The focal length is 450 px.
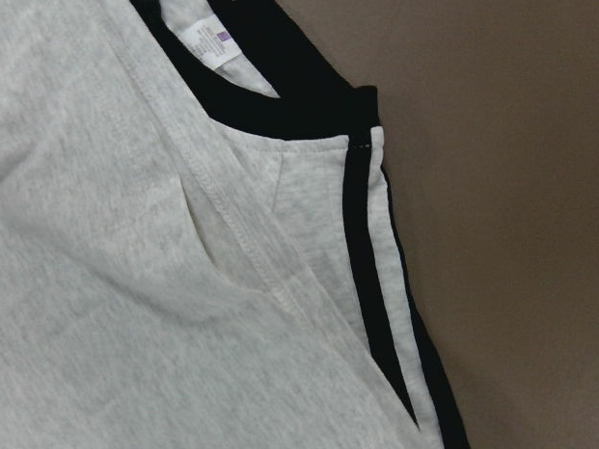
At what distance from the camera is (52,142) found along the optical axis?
22.3 centimetres

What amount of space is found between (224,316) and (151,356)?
39mm

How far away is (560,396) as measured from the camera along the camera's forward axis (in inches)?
7.85

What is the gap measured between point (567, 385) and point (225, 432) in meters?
0.16

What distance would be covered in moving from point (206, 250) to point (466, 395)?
0.449ft

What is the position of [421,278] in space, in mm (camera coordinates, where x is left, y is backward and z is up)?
(-57, -208, -25)

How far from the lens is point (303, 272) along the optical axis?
0.21m

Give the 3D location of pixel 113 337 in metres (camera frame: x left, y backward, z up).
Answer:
(0.089, -0.213, -0.054)

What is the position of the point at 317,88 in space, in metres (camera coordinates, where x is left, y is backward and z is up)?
(-0.009, -0.218, 0.067)

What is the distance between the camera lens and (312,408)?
20.3cm

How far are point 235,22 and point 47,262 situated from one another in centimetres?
15.1

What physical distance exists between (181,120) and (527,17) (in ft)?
0.58

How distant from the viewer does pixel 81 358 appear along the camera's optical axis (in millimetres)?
213

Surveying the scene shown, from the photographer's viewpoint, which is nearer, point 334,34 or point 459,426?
point 459,426

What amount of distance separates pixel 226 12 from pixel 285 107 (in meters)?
0.06

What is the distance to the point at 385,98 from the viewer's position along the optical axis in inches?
8.54

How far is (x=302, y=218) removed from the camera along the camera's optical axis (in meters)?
0.21

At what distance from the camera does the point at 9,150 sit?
22.3cm

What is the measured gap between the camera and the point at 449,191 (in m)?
0.21
